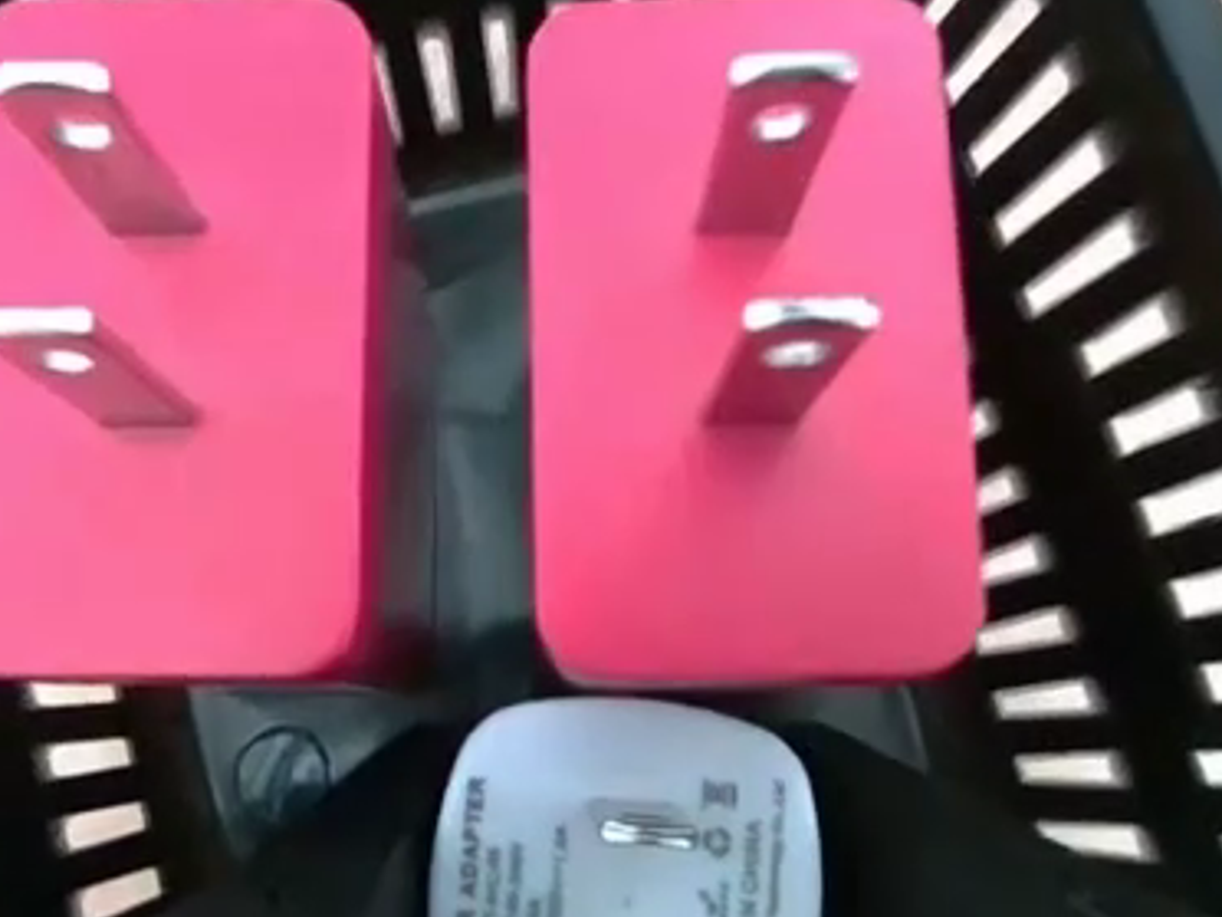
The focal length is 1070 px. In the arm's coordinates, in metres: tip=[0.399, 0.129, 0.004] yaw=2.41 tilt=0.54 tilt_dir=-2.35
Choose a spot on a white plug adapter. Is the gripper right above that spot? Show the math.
White plug adapter: pixel (625, 902)
Going straight down, the gripper lands at: (609, 757)
Error right in the image ≈ -0.002 m
Error up in the image ≈ -0.011 m
Image right, in the arm's axes = (cos(yaw), sin(yaw)) = (cos(2.41), sin(2.41)) = (-0.744, 0.668)
Image up, in the arm's axes = (-sin(yaw), cos(yaw)) = (-0.668, -0.744)
Move = error right × image right + error up × image up = -0.002 × (-0.744, 0.668) + (-0.011) × (-0.668, -0.744) = (0.009, 0.007) m
New position = tip + move = (0.399, 0.129) + (0.009, 0.007) = (0.408, 0.136) m
Distance to move = √(0.009² + 0.007²) = 0.011 m
Lined up (within 0.02 m)? 0.011 < 0.02, so yes
